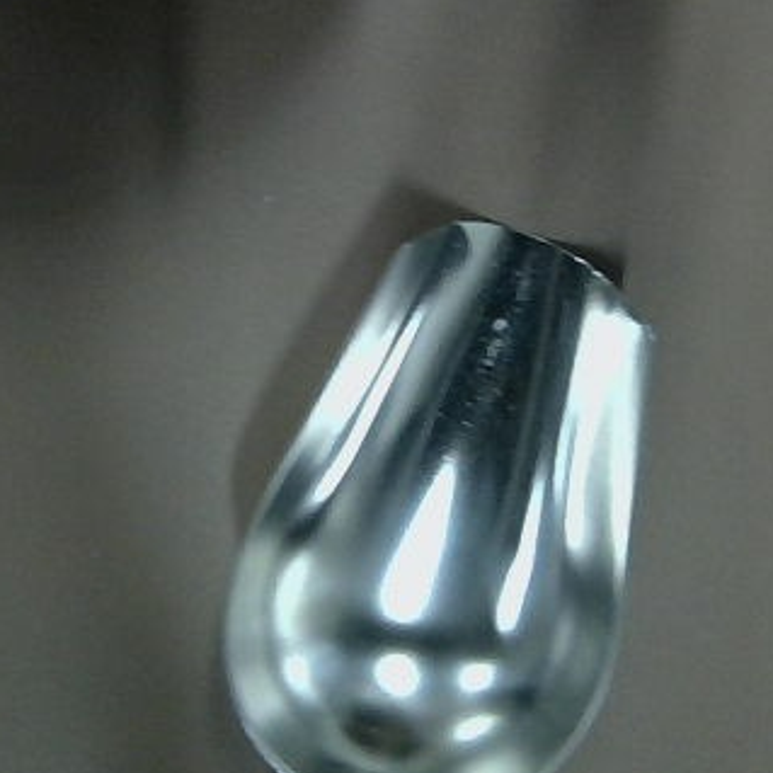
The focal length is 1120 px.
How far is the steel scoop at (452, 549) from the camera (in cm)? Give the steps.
Actual size: about 10.1 cm
Edges: (251, 527), (624, 568)
Apparent size = sqrt((624 - 251)^2 + (568 - 527)^2) = 375 px
Distance from the camera = focal length * actual size / apparent size = 1120 * 10.1 / 375 = 30.2 cm
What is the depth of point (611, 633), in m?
0.297
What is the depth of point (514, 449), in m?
0.289
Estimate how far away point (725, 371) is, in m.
0.313
